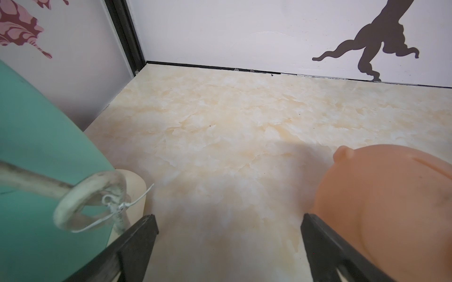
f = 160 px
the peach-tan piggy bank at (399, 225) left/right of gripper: right
